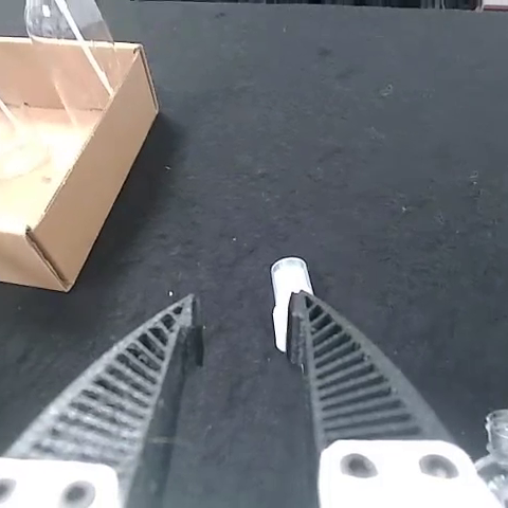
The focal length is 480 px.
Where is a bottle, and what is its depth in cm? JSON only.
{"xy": [69, 31], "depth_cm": 25.1}
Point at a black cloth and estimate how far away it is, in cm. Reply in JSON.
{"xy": [400, 148], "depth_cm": 28.6}
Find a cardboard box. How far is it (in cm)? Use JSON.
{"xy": [29, 228], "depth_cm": 21.4}
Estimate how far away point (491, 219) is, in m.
0.250
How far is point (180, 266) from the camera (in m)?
0.253
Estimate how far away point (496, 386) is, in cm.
20.0
